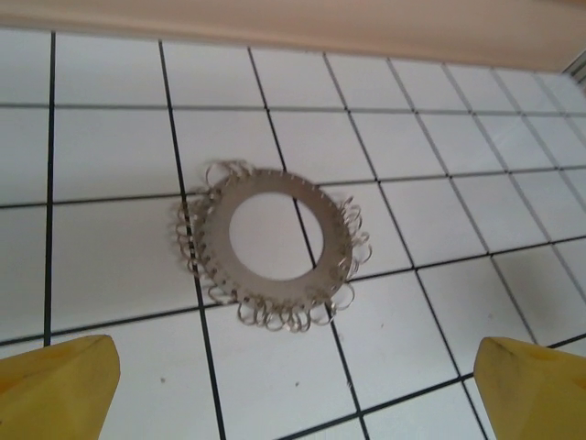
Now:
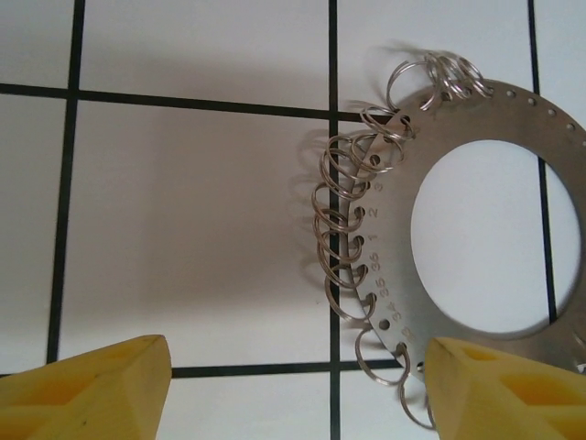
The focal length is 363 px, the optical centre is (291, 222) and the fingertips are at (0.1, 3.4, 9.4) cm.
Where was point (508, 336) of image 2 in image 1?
[293, 279]
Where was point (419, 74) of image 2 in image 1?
[222, 170]
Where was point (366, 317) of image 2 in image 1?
[212, 279]
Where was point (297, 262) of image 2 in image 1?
[174, 261]
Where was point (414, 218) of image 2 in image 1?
[230, 232]
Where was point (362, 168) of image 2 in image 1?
[200, 214]
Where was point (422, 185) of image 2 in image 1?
[232, 217]
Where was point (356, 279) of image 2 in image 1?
[204, 263]
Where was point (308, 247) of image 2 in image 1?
[178, 253]
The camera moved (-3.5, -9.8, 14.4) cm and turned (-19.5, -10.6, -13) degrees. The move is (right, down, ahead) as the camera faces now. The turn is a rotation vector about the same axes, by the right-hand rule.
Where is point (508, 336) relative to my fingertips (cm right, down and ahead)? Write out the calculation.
In image 1: (293, 279)
Lens distortion: small
Without the rotation = (293, 279) rotated by (19.5, 10.6, 13) degrees = (362, 162)
Shift in y = 162 - 336 = -174 px
Pixels from centre = 162 - 222 = -60 px
Depth = (focal length * move down - pixels from centre * move ahead) / shift = (363 * (-9.8) - (-60) * 14.4) / (-174) = (-3557.4 - (-864)) / (-174) = -2693.4 / (-174) = 15.5 cm
Right of the camera ~ 9.4 cm
Down from the camera ~ 5.0 cm
From the fingertips = (right, down, depth) - fingertips = (9.4, 5.0, 15.5) - (0.1, 3.4, 9.4) = (9.3, 1.6, 6.1) cm
Between the fingers? no
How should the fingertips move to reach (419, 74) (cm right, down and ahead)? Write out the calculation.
In image 1: (222, 170)
Lens distortion: small
Without the rotation = (222, 170) rotated by (19.5, 10.6, 13) degrees = (316, 26)
Shift in x = 316 - 419 = -103 px
Pixels from centre = 316 - 291 = 25 px
Depth = (focal length * move right - pixels from centre * move ahead) / shift = (363 * (-3.5) - 25 * 14.4) / (-103) = (-1270.5 - 360) / (-103) = -1630.5 / (-103) = 15.8 cm
Right of the camera = (x - centre x) * depth / focal length = (419 - 291) * 15.8 / 363 = 5.6 cm
Down from the camera = (y - centre y) * depth / focal length = (74 - 222) * 15.8 / 363 = -6.4 cm
From the fingertips = (right, down, depth) - fingertips = (5.6, -6.4, 15.8) - (0.1, 3.4, 9.4) = (5.5, -9.8, 6.4) cm
Between the fingers? no
